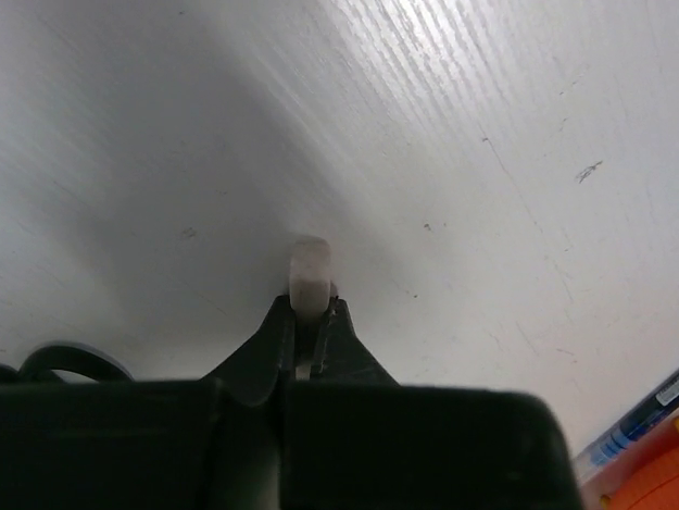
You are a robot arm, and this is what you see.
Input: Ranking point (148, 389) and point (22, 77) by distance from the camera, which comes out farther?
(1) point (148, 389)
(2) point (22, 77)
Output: (2)
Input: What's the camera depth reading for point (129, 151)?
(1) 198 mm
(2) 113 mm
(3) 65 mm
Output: (2)
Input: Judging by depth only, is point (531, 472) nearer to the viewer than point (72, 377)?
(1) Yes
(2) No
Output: (1)
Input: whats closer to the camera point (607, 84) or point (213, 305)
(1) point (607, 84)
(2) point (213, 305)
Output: (1)
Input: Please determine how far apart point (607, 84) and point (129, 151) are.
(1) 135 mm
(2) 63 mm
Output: (1)
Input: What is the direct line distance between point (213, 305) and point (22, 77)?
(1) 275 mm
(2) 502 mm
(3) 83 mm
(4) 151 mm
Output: (3)
